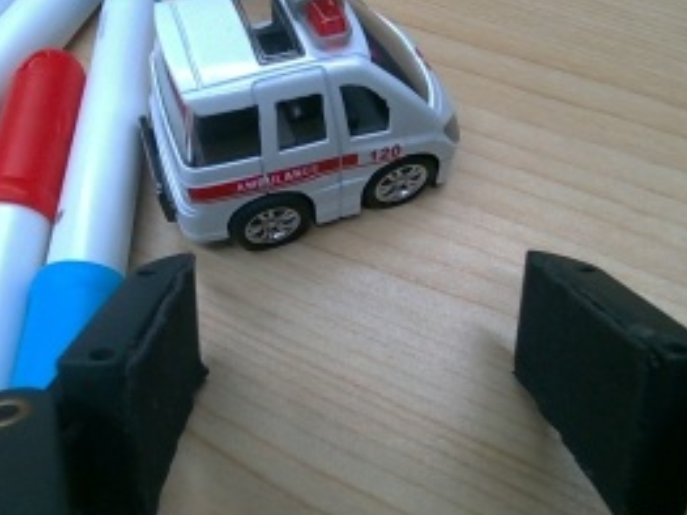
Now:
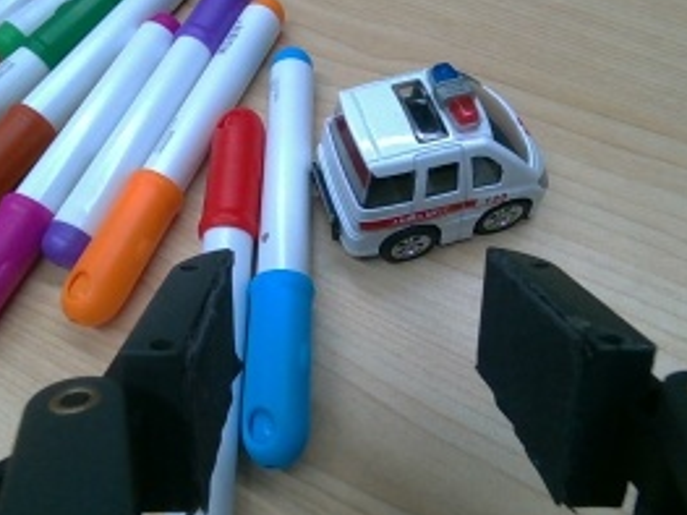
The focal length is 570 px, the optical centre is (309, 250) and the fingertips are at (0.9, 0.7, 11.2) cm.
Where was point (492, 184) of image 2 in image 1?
[377, 131]
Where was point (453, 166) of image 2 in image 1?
[314, 100]
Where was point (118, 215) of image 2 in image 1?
out of view
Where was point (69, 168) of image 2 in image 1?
out of view
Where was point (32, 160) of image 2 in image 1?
out of view
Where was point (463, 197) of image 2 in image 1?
[337, 149]
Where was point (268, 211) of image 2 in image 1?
[71, 182]
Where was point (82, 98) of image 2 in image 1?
out of view
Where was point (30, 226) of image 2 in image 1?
out of view
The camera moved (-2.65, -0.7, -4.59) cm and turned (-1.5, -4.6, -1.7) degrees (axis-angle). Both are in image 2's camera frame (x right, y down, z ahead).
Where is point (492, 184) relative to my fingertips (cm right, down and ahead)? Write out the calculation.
Match in image 1: (377, 131)
Lens distortion: small
Without the rotation = (377, 131) rotated by (1.5, 4.6, 1.7) degrees = (428, 116)
Shift in y = 116 − 184 = -68 px
Pixels from centre = 116 − 250 = -134 px
Depth = (focal length × move down − pixels from centre × move ahead) / shift = (570 × (-0.7) − (-134) × (-4.59)) / (-68) = (-399 − 615.06) / (-68) = -1014.06 / (-68) = 14.9 cm
Right of the camera = (x − centre x) × depth / focal length = (492 − 309) × 14.9 / 570 = 4.8 cm
Down from the camera = (y − centre y) × depth / focal length = (184 − 250) × 14.9 / 570 = -1.7 cm
From the fingertips = (right, down, depth) − fingertips = (4.8, -1.7, 14.9) − (0.9, 0.7, 11.2) = (3.9, -2.4, 3.7) cm
Between the fingers? no
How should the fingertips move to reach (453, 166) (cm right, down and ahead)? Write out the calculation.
Match in image 1: (314, 100)
Lens distortion: small
Without the rotation = (314, 100) rotated by (1.5, 4.6, 1.7) degrees = (365, 84)
Shift in x = 365 − 453 = -88 px
Pixels from centre = 365 − 309 = 56 px
Depth = (focal length × move right − pixels from centre × move ahead) / shift = (570 × (-2.65) − 56 × (-4.59)) / (-88) = (-1510.5 − (-257.04)) / (-88) = -1253.46 / (-88) = 14.2 cm
Right of the camera = (x − centre x) × depth / focal length = (453 − 309) × 14.2 / 570 = 3.6 cm
Down from the camera = (y − centre y) × depth / focal length = (166 − 250) × 14.2 / 570 = -2.1 cm
From the fingertips = (right, down, depth) − fingertips = (3.6, -2.1, 14.2) − (0.9, 0.7, 11.2) = (2.7, -2.8, 3.0) cm
Between the fingers? no
